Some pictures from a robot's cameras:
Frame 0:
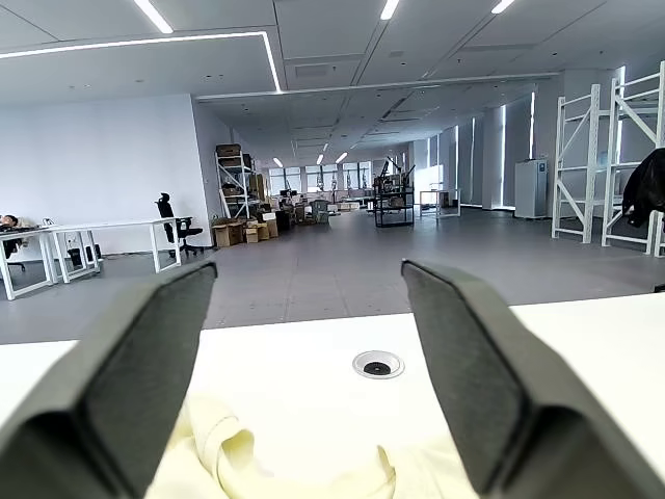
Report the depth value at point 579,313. 51.6 centimeters
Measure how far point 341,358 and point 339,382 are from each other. 6.1 centimeters
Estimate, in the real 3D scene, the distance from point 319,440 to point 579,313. 48.5 centimeters
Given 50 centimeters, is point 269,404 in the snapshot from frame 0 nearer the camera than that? Yes
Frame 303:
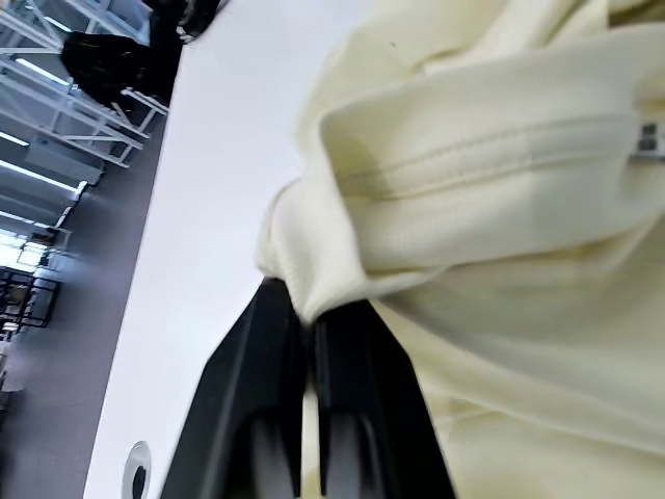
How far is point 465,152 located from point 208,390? 7.2 centimeters
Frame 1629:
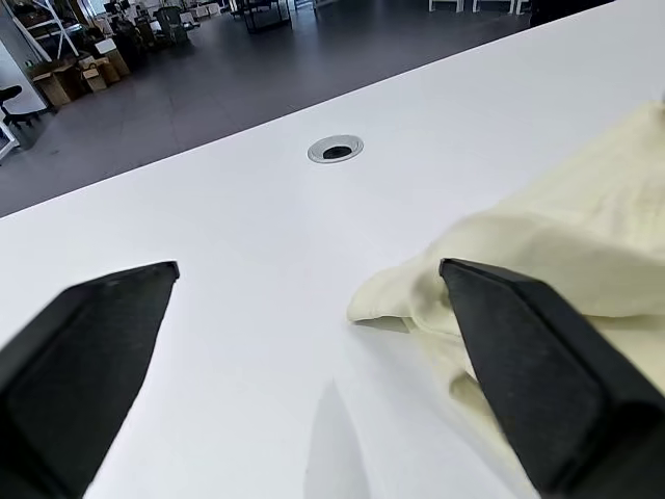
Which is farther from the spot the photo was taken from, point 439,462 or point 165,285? Point 439,462
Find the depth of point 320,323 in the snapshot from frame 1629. 19.5 centimeters
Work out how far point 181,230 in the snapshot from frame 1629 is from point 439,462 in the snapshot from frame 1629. 28.6 centimeters
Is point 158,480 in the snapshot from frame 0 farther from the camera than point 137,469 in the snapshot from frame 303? No
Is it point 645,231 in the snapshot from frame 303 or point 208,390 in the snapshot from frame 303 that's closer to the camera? Point 208,390 in the snapshot from frame 303
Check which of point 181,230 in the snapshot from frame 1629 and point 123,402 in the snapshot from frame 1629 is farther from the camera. Point 181,230 in the snapshot from frame 1629
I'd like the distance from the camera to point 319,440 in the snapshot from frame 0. 28.0 centimeters
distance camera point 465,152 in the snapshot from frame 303 6.8 centimeters
